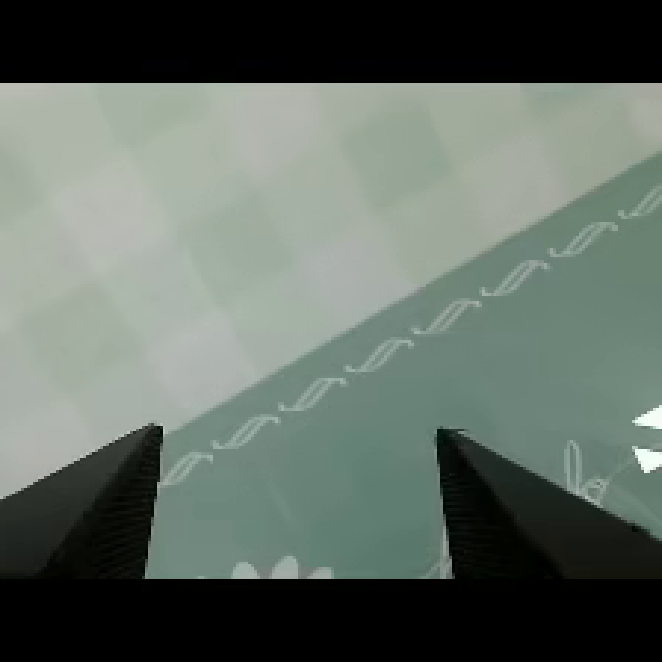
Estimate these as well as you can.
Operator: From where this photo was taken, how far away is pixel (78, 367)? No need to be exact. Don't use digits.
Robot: three hundred nine millimetres
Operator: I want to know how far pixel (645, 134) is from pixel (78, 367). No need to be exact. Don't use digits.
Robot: two hundred sixty-eight millimetres
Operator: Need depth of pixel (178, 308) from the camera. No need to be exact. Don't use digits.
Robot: three hundred eight millimetres
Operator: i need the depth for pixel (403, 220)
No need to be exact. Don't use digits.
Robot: three hundred eight millimetres
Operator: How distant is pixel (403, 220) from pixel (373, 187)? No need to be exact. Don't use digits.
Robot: nineteen millimetres
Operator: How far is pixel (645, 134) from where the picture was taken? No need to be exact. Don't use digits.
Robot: three hundred eleven millimetres
